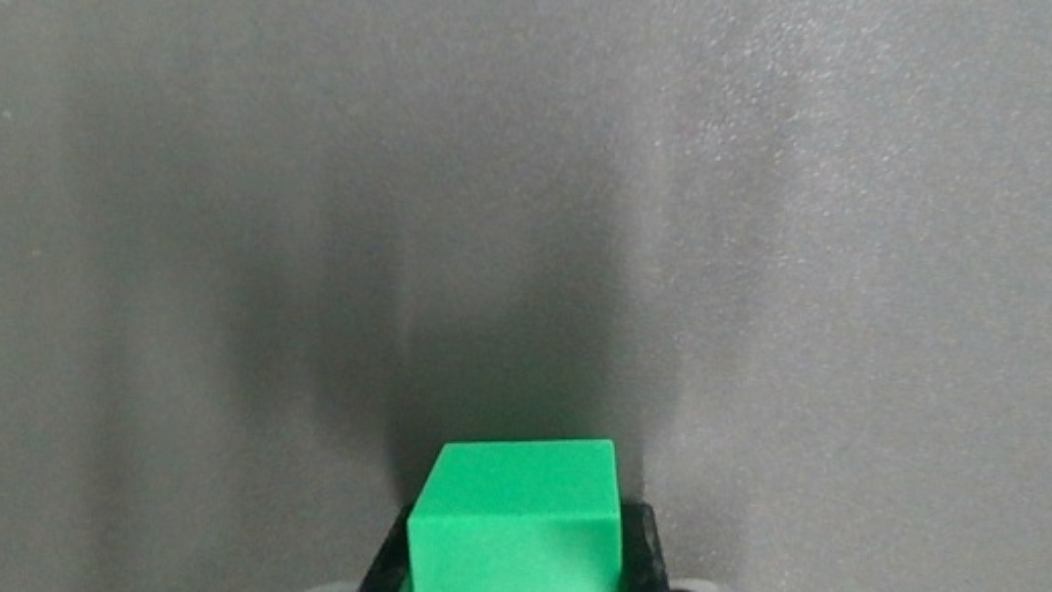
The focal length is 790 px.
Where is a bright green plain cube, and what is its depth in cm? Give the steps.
Pixel: (515, 521)
Opposite edges: (414, 577), (620, 572)
Apparent size = sqrt((620 - 414)**2 + (577 - 572)**2) = 206 px
Real size ~ 3.3 cm
Distance = focal length * real size / apparent size = 790 * 3.3 / 206 = 12.7 cm
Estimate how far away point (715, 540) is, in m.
0.16
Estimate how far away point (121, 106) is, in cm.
15.0
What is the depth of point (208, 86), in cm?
15.0
